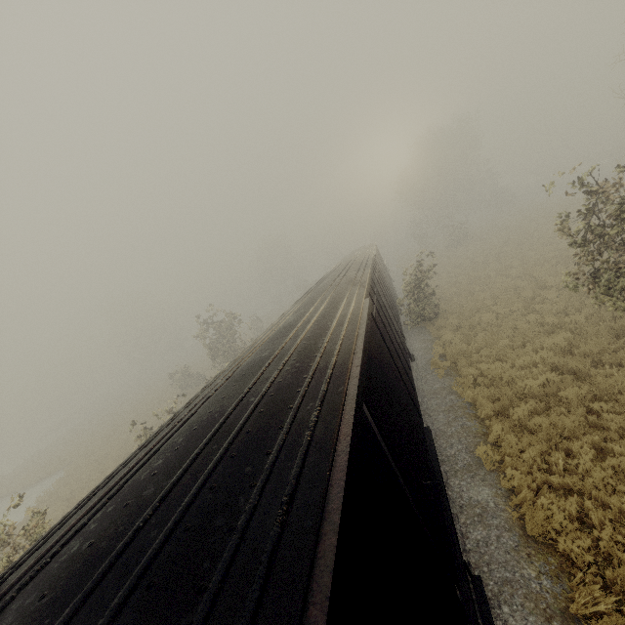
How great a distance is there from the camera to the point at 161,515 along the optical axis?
2.22 meters

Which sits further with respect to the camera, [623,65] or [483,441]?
[623,65]

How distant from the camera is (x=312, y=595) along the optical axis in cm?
143

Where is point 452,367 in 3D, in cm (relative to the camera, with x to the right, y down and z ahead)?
(581, 229, 1295)

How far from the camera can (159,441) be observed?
3.82 metres

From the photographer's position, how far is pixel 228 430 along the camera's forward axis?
311 centimetres

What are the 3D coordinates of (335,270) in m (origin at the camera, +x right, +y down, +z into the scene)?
(1.16, -2.10, 15.83)

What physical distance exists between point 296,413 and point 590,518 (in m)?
6.89

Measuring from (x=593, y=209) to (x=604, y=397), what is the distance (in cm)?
476

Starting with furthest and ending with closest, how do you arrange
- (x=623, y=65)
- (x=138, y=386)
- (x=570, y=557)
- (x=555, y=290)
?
(x=623, y=65), (x=138, y=386), (x=555, y=290), (x=570, y=557)

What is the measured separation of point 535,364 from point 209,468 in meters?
11.8

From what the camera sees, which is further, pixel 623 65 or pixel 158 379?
pixel 623 65

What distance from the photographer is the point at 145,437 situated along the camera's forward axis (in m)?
13.0

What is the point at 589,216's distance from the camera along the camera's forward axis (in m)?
8.78

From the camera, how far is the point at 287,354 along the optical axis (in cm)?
488

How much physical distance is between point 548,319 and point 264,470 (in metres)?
13.9

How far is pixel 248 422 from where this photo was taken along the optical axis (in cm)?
313

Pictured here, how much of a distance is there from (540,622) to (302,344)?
5471 mm

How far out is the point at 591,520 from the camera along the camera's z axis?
597 cm

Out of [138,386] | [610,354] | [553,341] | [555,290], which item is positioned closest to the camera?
[610,354]

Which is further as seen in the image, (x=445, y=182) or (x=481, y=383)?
(x=445, y=182)
